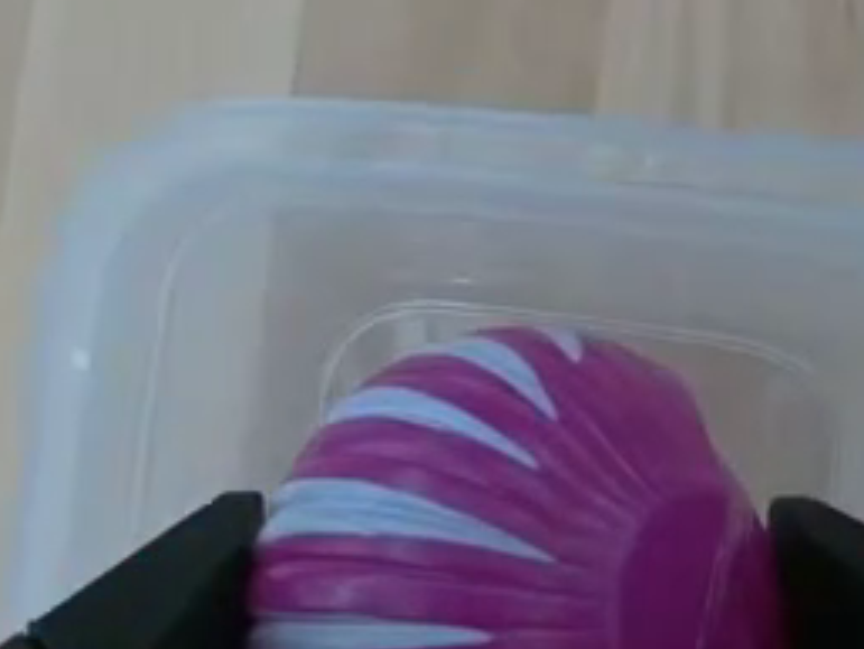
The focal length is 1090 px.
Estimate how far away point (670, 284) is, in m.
0.162
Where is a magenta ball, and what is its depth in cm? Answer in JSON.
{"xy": [519, 647], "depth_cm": 8.2}
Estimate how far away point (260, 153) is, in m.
0.173
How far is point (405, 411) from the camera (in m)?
0.093
